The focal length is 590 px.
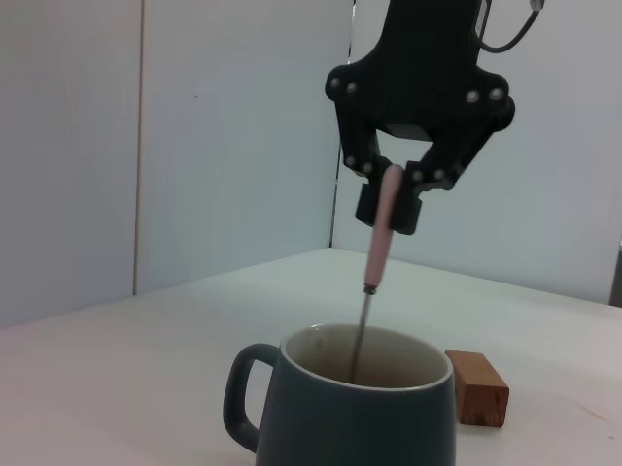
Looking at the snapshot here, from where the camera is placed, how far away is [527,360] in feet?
1.753

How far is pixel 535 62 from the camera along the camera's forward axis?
2.601 ft

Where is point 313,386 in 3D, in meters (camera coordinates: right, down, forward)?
(0.003, 0.060, 0.235)

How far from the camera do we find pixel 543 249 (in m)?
0.809

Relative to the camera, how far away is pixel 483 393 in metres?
0.392

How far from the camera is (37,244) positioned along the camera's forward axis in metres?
0.508

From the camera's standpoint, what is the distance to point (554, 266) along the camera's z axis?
2.636 ft

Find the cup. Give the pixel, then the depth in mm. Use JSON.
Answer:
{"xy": [358, 421], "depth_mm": 227}

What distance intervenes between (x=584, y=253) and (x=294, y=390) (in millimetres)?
658

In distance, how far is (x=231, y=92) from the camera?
0.691 metres

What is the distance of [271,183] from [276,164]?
1.07 inches

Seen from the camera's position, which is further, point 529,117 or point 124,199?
point 529,117

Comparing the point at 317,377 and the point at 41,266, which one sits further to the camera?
the point at 41,266

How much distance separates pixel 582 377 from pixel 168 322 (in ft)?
1.200

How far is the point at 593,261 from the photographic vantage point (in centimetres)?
77.9

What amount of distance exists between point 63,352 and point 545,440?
0.354 m

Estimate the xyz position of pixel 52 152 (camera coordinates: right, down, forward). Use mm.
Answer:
(-212, -70, 504)

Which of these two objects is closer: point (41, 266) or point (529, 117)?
point (41, 266)
